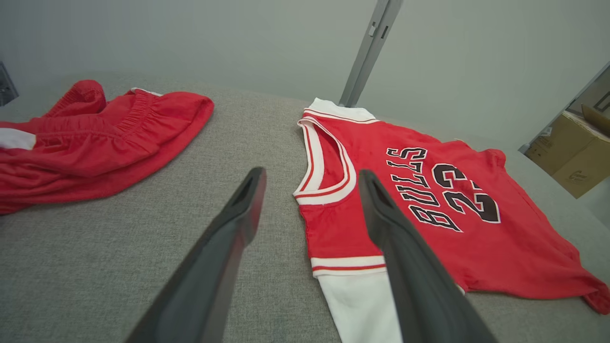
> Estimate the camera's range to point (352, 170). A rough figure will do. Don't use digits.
Twenty-nine centimetres
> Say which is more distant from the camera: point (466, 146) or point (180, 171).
Point (466, 146)
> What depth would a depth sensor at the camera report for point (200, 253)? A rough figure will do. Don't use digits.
Six centimetres
